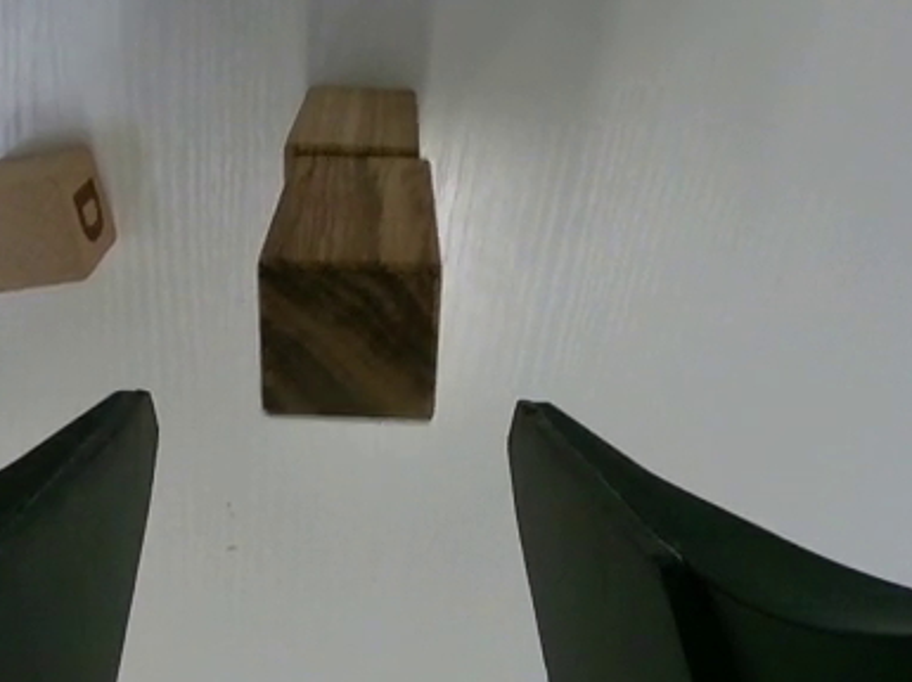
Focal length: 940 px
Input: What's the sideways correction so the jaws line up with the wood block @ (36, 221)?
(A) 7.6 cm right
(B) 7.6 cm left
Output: B
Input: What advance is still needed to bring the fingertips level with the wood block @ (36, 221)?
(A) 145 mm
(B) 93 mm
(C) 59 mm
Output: B
